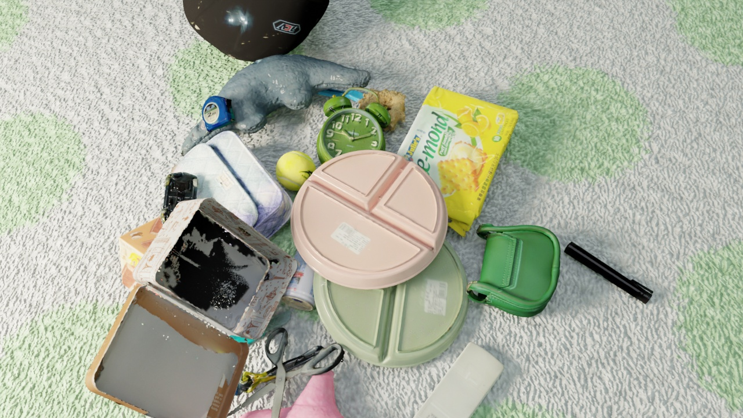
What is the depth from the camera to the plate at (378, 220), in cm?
76.8
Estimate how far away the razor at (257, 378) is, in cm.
73.5
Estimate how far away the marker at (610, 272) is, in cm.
77.6
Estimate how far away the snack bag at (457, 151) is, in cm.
86.3
